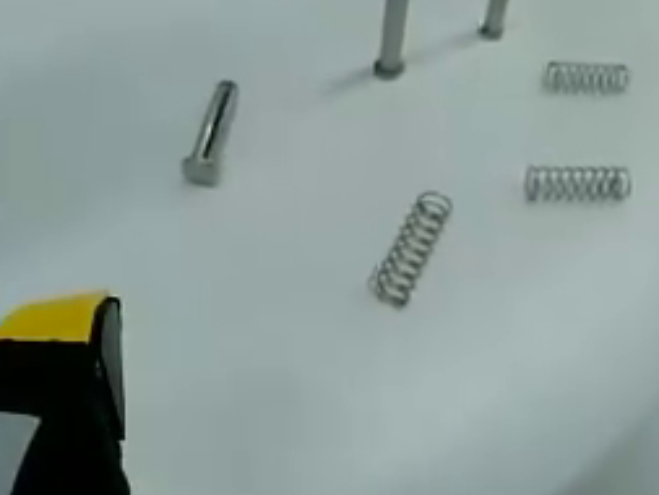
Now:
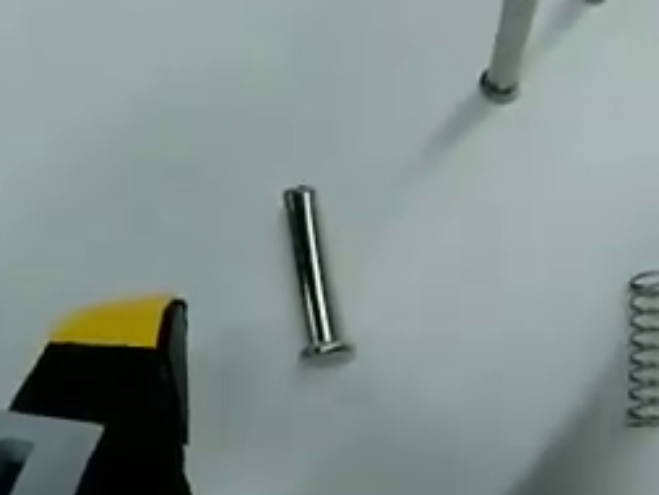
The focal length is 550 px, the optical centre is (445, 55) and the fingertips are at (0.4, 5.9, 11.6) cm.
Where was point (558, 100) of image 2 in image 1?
[430, 89]
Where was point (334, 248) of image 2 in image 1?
[235, 122]
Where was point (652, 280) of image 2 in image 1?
[441, 209]
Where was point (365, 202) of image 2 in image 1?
[266, 105]
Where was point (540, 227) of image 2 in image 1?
[374, 153]
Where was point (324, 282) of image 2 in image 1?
[218, 131]
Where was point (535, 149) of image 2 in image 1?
[397, 114]
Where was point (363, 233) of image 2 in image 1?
[257, 120]
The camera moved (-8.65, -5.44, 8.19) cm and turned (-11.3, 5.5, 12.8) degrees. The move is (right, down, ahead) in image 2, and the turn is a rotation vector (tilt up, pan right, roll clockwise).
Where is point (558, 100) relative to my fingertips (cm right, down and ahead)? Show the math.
Same point in image 1: (430, 89)
Lens distortion: small
With the camera's turn undone = (430, 89) rotated by (11.3, -5.5, -12.8) degrees = (373, -11)
Parallax in x = 373 - 558 = -185 px
Pixels from centre = 373 - 445 = -72 px
Depth = (focal length * move right - pixels from centre * move ahead) / parallax = (550 * (-8.65) - (-72) * 8.19) / (-185) = (-4757.5 - (-589.68)) / (-185) = -4167.82 / (-185) = 22.5 cm
Right of the camera = (x - centre x) * depth / focal length = (558 - 445) * 22.5 / 550 = 4.6 cm
Down from the camera = (y - centre y) * depth / focal length = (100 - 55) * 22.5 / 550 = 1.8 cm
Offset = (right, down, depth) - fingertips = (4.6, 1.8, 22.5) - (0.4, 5.9, 11.6) = (4.2, -4.1, 10.9) cm
Would the fingertips close on that exact spot? no
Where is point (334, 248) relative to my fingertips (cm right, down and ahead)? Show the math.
Same point in image 1: (235, 122)
Lens distortion: small
With the camera's turn undone = (235, 122) rotated by (11.3, -5.5, -12.8) degrees = (184, 67)
Parallax in y = 67 - 248 = -181 px
Pixels from centre = 67 - 55 = 12 px
Depth = (focal length * move down - pixels from centre * move ahead) / parallax = (550 * (-5.44) - 12 * 8.19) / (-181) = (-2992 - 98.28) / (-181) = -3090.28 / (-181) = 17.1 cm
Right of the camera ≈ -3.7 cm
Down from the camera ≈ 6.4 cm
Offset = (right, down, depth) - fingertips = (-3.7, 6.4, 17.1) - (0.4, 5.9, 11.6) = (-4.1, 0.5, 5.5) cm
Would the fingertips close on that exact spot? no
